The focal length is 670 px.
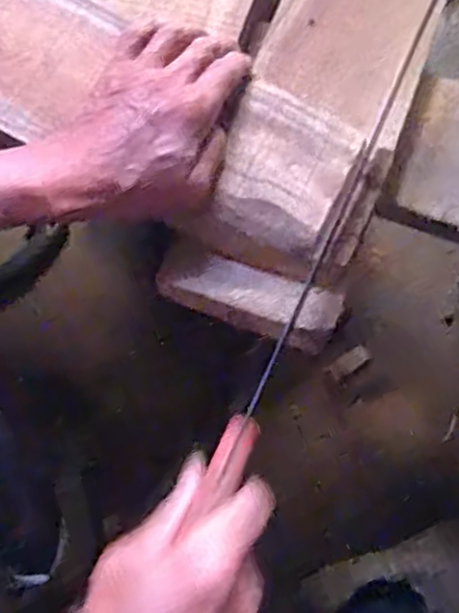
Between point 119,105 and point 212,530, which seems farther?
point 119,105

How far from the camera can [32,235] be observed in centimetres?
98.2

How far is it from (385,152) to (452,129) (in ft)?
0.323

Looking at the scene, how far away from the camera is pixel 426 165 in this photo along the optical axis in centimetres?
51.6

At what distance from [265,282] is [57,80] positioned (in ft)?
0.659

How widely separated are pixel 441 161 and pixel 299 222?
6.56 inches

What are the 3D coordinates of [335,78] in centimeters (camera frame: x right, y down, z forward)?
(8.1, -17.5, 50.1)

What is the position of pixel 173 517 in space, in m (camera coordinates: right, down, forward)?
(-0.029, 0.106, 0.359)

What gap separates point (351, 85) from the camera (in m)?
0.499

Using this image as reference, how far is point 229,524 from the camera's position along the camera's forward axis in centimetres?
34.8

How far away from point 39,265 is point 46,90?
546mm

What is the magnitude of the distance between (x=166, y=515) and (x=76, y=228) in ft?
2.235

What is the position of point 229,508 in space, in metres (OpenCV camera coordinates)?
(0.000, 0.099, 0.353)

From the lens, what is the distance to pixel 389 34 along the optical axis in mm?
513

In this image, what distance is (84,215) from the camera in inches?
15.73

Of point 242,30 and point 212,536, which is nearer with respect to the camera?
point 212,536

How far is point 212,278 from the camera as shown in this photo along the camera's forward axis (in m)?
0.446

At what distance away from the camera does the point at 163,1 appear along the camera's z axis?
0.517 m

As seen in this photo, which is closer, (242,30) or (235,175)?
(235,175)

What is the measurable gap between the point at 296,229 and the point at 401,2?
0.794 feet

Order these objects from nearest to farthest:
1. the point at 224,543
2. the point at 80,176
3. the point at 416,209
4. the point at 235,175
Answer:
the point at 224,543 < the point at 80,176 < the point at 235,175 < the point at 416,209

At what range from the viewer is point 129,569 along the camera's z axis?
35.0 centimetres

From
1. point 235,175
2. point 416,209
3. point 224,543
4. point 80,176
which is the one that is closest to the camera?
point 224,543
